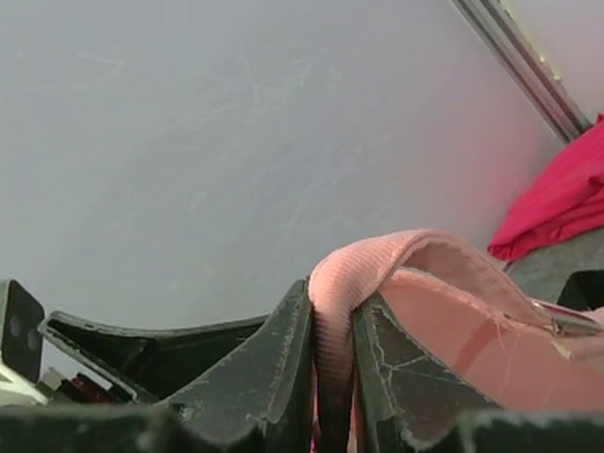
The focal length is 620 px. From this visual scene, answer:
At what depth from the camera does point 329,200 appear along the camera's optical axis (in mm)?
687

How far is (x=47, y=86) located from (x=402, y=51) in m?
0.368

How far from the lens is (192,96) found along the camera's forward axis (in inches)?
24.34

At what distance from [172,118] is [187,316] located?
0.201m

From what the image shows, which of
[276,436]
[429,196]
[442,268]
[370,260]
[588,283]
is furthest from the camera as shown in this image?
[429,196]

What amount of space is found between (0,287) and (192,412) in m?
0.249

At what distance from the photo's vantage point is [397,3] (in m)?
0.680

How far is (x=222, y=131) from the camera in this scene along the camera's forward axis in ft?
2.079

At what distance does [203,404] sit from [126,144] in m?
0.556

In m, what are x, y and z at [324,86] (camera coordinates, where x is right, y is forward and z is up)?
(0.024, 0.665, 0.149)

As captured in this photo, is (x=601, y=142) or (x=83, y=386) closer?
(x=83, y=386)

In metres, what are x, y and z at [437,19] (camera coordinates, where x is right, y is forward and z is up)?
(0.154, 0.699, 0.235)

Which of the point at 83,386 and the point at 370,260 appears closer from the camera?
the point at 370,260

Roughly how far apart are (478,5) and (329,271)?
25.79 inches

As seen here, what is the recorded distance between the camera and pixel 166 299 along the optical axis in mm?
640

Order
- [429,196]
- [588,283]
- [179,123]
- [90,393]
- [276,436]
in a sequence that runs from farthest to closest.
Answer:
[429,196]
[179,123]
[588,283]
[90,393]
[276,436]

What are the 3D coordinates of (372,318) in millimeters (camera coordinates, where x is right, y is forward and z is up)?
(13, 116, -17)

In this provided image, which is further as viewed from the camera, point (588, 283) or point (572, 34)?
point (572, 34)

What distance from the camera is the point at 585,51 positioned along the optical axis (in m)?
0.662

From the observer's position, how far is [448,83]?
0.718 metres

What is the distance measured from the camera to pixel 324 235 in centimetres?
69.2

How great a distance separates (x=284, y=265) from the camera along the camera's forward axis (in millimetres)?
680

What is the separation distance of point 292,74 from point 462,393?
59.7cm
